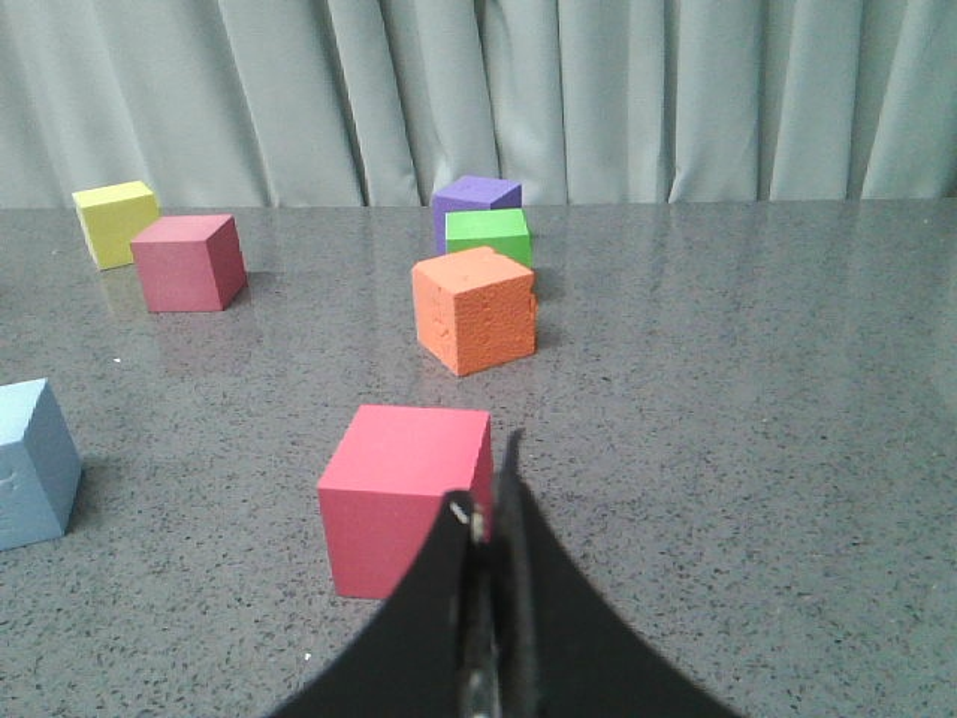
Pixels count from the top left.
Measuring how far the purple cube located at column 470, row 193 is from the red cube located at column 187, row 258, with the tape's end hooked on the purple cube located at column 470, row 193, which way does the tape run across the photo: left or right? left
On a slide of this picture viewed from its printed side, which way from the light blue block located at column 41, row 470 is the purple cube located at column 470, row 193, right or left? right
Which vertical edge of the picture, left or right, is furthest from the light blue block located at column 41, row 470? right
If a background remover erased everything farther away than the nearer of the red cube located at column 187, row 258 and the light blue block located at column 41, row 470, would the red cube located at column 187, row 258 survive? no
